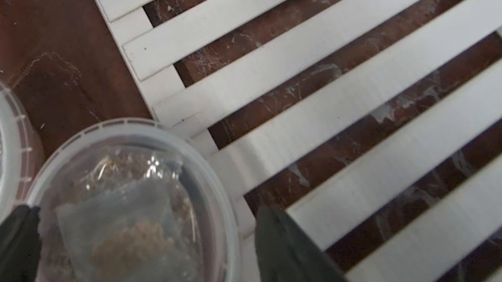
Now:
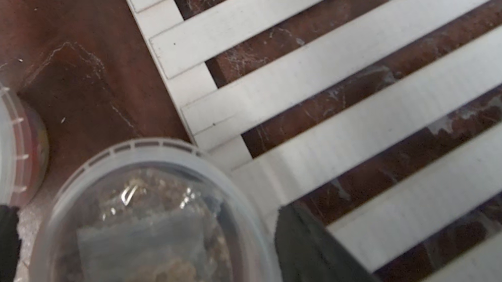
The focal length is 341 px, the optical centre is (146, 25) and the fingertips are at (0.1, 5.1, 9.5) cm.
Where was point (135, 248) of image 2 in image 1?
[109, 217]
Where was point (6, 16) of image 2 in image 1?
out of view
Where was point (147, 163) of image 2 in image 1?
[114, 139]
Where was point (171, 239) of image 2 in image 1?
[141, 204]
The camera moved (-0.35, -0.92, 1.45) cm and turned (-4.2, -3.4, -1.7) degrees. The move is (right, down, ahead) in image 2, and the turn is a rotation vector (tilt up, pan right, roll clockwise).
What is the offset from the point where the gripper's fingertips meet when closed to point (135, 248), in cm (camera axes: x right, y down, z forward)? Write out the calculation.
In image 1: (109, 217)
Lens distortion: small
Without the rotation = (109, 217) rotated by (4.2, 3.4, 1.7) degrees = (125, 184)
Shift in y = 184 - 248 = -64 px
Pixels from centre = 184 - 25 = 159 px
Depth = (focal length × move down - pixels from centre × move ahead) / shift = (341 × (-0.92) - 159 × 1.45) / (-64) = (-313.72 - 230.55) / (-64) = -544.27 / (-64) = 8.5 cm
Right of the camera ≈ -0.3 cm
Down from the camera ≈ 5.2 cm
Offset = (right, down, depth) - fingertips = (-0.3, 5.2, 8.5) - (0.1, 5.1, 9.5) = (-0.4, 0.1, -1.0) cm
Between the fingers? yes
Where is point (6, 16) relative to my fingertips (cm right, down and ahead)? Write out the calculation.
In image 1: out of view, so can't triangulate
Estimated depth ≈ 17.7 cm
Right of the camera = (x - centre x) × depth / focal length = (6 - 146) × 17.7 / 341 = -7.3 cm
Down from the camera = (y - centre y) × depth / focal length = (16 - 25) × 17.7 / 341 = -0.5 cm
Offset = (right, down, depth) - fingertips = (-7.3, -0.5, 17.7) - (0.1, 5.1, 9.5) = (-7.4, -5.6, 8.2) cm
Between the fingers? no
